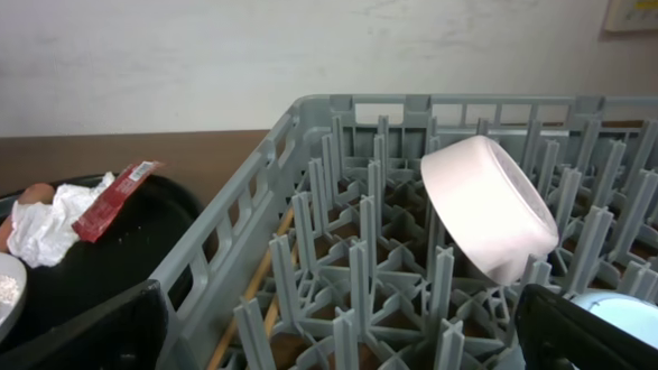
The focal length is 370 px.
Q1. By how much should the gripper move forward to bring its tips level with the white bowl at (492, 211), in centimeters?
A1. 13.7 cm

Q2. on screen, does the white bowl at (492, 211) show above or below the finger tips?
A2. above

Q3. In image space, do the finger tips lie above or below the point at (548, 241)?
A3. below

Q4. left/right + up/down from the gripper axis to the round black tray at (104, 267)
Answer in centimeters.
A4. left by 23.2 cm / down by 16.9 cm

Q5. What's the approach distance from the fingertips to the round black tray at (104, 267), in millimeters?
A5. 211 mm

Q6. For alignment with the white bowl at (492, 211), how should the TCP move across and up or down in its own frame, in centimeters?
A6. right by 10.4 cm / down by 5.7 cm

